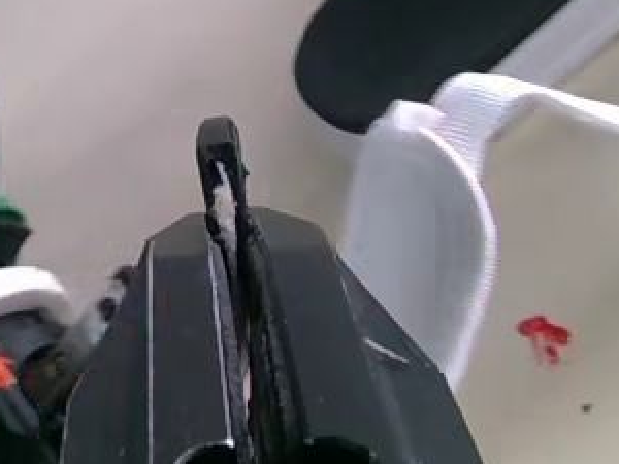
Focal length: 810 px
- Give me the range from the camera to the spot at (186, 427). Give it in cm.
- 6 cm
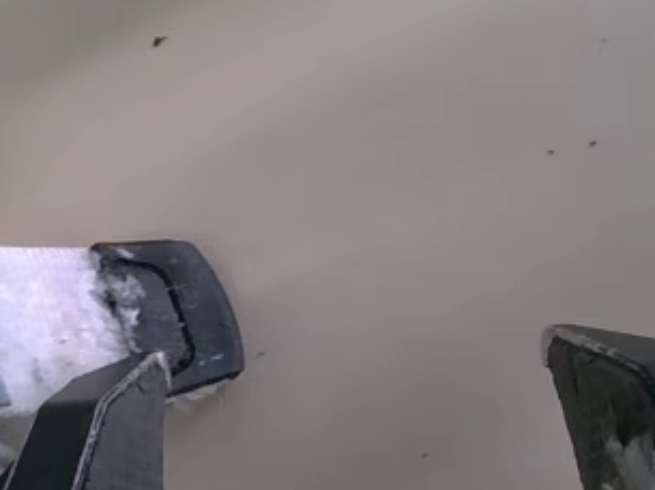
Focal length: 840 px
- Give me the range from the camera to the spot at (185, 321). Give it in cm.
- 12 cm
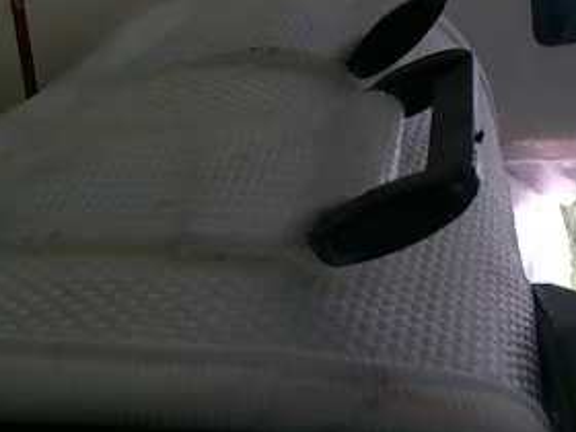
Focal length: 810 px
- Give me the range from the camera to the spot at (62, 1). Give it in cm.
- 15 cm
